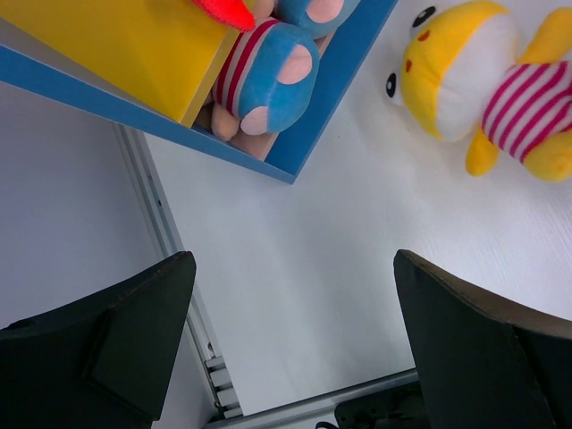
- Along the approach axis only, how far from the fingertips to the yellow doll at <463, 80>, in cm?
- 19 centimeters.
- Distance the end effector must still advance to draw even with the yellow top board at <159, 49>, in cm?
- 13 centimeters.
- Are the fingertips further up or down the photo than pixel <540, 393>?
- Up.
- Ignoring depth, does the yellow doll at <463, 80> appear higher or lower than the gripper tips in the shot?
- Higher.
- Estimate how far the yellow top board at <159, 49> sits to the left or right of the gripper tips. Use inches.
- 3 inches to the left.
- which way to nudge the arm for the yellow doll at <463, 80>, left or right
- Right.
